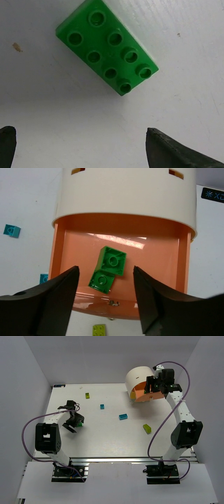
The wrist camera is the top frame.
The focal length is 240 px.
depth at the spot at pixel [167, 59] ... 169 mm
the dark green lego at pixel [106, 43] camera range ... 143 mm
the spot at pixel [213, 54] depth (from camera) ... 173 mm
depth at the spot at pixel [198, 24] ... 157 mm
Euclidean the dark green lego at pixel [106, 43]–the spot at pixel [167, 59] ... 49 mm
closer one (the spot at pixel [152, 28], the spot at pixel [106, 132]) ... The spot at pixel [152, 28]
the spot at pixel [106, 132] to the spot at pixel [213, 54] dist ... 100 mm
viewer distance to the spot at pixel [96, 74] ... 164 mm
